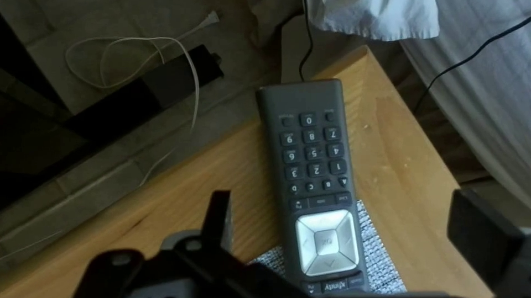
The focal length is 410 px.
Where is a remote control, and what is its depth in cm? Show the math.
Location: (301, 107)
Opposite edges: (276, 194), (353, 183)
Apparent size = sqrt((353 - 276)**2 + (194 - 183)**2) = 78 px
Physical size ~ 4.5 cm
Distance from the camera = focal length * physical size / apparent size = 410 * 4.5 / 78 = 23.7 cm
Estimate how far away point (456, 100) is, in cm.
58.6
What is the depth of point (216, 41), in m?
0.917
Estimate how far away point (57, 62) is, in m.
0.853
